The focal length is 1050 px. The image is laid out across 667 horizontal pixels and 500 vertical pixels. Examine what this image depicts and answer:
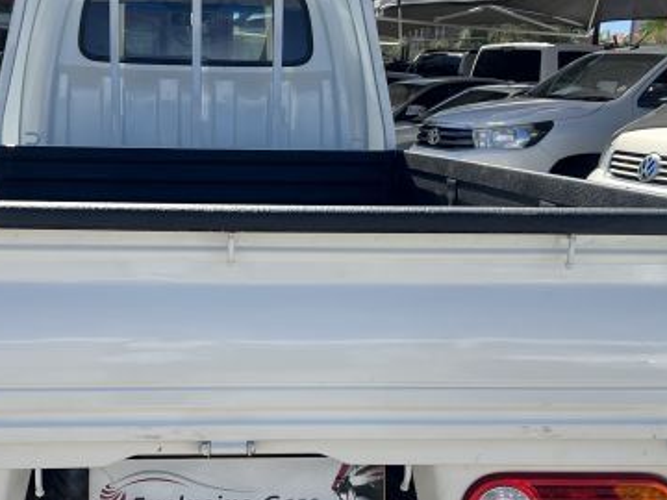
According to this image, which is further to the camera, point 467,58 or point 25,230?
point 467,58

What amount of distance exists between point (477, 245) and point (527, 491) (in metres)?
0.59

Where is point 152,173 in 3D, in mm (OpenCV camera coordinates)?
(-699, -296, 4048)

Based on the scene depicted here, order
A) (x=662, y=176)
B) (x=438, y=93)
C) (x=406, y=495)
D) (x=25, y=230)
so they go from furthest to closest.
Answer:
(x=438, y=93)
(x=662, y=176)
(x=406, y=495)
(x=25, y=230)

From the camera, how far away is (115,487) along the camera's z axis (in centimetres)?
237

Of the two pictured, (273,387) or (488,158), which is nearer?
(273,387)

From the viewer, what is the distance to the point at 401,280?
2.26 m

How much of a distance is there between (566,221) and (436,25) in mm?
29416

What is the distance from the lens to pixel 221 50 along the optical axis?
4808 mm

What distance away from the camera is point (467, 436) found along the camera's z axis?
2.28 meters

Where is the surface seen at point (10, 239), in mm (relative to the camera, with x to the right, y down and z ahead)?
(-659, -21, 2116)

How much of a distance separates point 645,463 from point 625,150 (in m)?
6.29

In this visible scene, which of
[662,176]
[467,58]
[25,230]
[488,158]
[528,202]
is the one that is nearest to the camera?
[25,230]

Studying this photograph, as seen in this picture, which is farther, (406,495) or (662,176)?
(662,176)

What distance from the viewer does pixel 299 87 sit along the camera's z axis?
15.8ft

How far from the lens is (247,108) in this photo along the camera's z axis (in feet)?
15.6

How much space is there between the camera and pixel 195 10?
4572 millimetres

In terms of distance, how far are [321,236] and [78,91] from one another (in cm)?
281

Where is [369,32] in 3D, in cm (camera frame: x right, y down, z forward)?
(16, -97, 476)

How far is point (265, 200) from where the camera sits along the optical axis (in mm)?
4153

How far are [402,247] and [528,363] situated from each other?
0.37m

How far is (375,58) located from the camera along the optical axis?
15.5 ft

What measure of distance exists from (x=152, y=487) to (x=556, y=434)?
911mm
